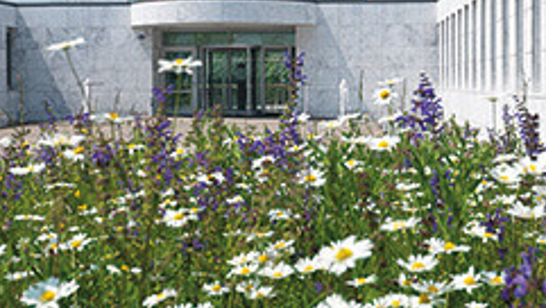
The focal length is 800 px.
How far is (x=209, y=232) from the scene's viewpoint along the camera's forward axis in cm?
361

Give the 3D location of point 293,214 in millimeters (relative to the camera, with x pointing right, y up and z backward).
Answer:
(96, -281, -3826)

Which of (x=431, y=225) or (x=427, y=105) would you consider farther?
(x=427, y=105)

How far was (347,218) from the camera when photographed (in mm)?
4560

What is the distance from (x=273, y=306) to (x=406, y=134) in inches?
82.2

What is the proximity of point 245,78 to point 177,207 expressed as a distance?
106 feet

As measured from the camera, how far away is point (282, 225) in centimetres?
383

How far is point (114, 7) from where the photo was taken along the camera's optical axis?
34.9m

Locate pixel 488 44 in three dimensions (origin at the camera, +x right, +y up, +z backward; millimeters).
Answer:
(6010, 3080, -22221)

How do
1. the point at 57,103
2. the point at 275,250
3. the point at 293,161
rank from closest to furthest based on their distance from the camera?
1. the point at 275,250
2. the point at 293,161
3. the point at 57,103

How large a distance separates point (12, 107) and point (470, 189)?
107 ft

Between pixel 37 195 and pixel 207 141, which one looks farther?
pixel 207 141

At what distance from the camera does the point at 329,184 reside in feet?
15.5

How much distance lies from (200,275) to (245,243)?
237mm

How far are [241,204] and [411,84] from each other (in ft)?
100

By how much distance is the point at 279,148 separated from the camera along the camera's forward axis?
5555 mm

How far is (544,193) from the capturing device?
3.05 metres

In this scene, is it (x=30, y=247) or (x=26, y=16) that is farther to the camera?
(x=26, y=16)

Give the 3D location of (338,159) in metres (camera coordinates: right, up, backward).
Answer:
(0.45, -0.03, -5.54)

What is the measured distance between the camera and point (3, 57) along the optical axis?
34.2 m

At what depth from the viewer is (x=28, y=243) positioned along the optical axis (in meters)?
3.89

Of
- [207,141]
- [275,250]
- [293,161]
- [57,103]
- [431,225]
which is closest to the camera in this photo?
[275,250]

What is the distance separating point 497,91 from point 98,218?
1825 cm
